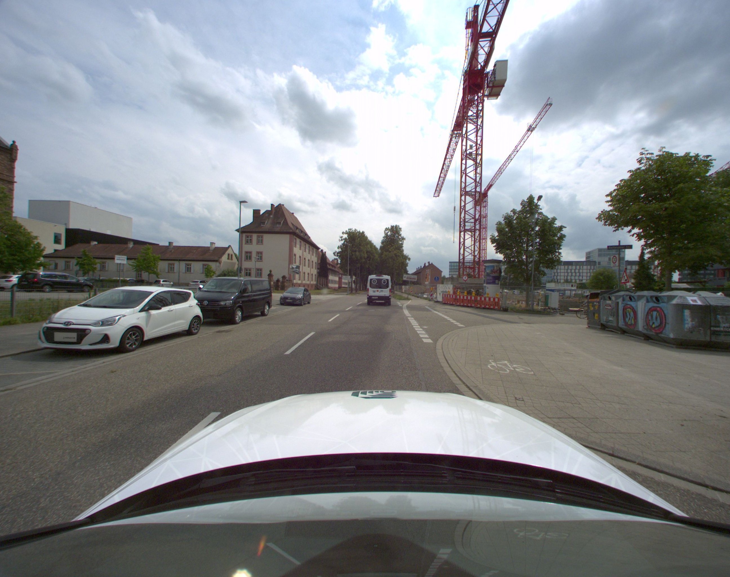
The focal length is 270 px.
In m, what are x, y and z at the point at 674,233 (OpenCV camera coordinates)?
(13.14, -2.29, 11.78)

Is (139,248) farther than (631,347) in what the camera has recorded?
Yes

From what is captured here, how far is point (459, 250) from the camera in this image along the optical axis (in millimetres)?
34419

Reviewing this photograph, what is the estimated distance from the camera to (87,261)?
50518 mm

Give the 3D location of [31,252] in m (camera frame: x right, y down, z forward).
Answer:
(-38.74, -3.86, 31.20)

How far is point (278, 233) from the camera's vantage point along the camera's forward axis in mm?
54106

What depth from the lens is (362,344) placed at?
7161 mm

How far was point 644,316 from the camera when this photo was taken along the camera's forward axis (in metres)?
8.90

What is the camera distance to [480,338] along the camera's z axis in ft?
27.4

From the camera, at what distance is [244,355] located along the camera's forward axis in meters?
6.07

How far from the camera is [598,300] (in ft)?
40.2

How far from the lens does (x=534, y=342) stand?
788cm

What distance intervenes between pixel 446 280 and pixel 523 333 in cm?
2490

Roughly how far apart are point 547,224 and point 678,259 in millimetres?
11468

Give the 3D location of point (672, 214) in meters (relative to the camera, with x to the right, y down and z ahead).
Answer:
(12.36, -2.92, 11.17)

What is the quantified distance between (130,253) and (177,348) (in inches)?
2671

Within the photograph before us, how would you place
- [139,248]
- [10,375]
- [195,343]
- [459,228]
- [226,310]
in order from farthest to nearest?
[139,248], [459,228], [226,310], [195,343], [10,375]

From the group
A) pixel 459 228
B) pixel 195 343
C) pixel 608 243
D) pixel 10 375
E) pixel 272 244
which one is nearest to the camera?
pixel 10 375

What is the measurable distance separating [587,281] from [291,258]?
192 feet

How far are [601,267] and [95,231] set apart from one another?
4991 inches

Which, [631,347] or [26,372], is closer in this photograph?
[26,372]

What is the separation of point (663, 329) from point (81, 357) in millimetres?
14777

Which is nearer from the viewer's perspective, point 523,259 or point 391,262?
point 523,259
